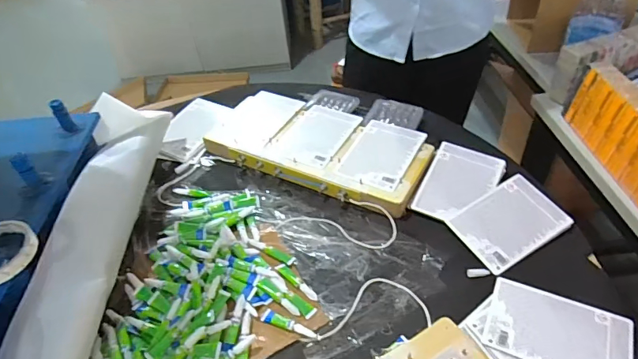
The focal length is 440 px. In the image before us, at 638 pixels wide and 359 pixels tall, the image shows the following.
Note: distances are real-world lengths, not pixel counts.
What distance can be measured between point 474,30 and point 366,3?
0.250 metres

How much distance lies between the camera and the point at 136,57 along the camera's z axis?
2.513m

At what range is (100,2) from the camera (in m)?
2.292

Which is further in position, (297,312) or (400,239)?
(400,239)

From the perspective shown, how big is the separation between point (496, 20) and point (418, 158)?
0.715 metres

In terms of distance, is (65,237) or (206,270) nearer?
(65,237)

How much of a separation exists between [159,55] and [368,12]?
1818mm

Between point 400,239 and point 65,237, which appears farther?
point 400,239

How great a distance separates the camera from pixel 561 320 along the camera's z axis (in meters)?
0.576

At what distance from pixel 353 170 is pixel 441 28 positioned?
42.0cm

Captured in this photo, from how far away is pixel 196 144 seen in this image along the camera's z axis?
904 mm

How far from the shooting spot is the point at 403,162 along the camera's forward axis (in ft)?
2.528

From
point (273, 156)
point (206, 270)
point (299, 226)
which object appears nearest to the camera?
point (206, 270)

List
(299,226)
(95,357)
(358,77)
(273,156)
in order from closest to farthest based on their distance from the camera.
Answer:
1. (95,357)
2. (299,226)
3. (273,156)
4. (358,77)

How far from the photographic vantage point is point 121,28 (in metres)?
2.400

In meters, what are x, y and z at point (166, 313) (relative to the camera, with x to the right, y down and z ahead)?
(-0.207, 0.182, 0.598)

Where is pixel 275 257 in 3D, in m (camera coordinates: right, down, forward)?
(-0.068, 0.121, 0.683)

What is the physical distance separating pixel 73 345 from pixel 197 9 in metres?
2.152

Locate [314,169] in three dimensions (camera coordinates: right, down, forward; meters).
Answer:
(-0.008, -0.018, 0.786)

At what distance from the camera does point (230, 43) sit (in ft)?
8.073

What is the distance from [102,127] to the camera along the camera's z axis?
0.752 m

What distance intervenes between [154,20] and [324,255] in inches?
84.27

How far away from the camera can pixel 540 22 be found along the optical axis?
1045mm
